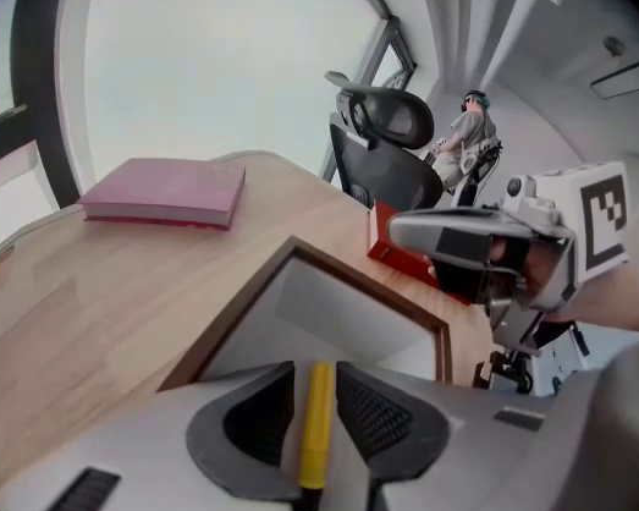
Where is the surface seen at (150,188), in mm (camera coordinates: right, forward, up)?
(-234, 198, 99)

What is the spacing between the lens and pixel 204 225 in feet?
0.725

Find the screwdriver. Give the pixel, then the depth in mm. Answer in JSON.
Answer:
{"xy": [319, 430], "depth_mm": 101}

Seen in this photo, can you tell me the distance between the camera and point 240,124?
73.3 centimetres

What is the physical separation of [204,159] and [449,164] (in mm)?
1779

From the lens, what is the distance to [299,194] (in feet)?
1.208

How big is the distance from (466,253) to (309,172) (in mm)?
447

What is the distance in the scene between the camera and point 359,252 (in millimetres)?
300

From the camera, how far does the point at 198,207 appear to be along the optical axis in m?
0.201

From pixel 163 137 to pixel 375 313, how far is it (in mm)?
861

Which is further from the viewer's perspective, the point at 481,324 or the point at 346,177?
the point at 346,177

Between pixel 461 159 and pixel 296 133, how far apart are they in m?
1.394

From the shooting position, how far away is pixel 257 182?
1.156ft

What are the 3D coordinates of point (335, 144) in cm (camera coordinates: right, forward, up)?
(6.5, 68.7, 44.3)

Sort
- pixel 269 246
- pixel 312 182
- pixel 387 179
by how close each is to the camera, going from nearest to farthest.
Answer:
pixel 269 246 < pixel 312 182 < pixel 387 179

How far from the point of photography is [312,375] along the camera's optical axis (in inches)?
5.36

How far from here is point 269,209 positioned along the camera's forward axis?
0.978 feet

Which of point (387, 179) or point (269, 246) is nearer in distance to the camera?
point (269, 246)
